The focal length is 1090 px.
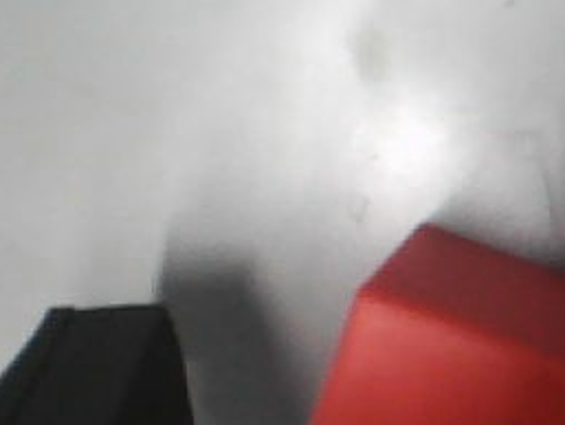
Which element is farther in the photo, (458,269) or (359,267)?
(359,267)

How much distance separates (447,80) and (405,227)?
20 millimetres

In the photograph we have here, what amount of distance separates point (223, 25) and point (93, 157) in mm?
26

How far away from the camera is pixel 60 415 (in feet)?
0.342

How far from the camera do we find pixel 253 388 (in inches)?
6.01

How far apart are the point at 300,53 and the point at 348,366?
0.051 m

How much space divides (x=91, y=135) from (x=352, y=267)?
0.131 feet

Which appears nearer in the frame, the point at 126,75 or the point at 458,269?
the point at 458,269

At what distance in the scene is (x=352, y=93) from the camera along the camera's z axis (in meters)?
0.142

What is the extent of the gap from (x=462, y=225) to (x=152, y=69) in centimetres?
4.6

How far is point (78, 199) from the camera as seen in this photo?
0.510 feet

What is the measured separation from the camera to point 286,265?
14.9cm

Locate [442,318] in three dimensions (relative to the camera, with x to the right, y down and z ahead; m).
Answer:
(0.015, 0.010, 0.104)

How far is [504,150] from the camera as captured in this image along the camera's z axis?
0.137 metres

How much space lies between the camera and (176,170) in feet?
0.495

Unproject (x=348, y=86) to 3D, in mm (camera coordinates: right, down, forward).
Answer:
(8, -16, 142)

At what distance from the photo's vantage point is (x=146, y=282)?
155 millimetres

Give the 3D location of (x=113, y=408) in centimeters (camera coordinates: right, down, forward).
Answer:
(-1.5, 1.8, 10.5)

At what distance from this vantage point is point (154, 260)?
0.155 m

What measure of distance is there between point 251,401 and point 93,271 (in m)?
0.028
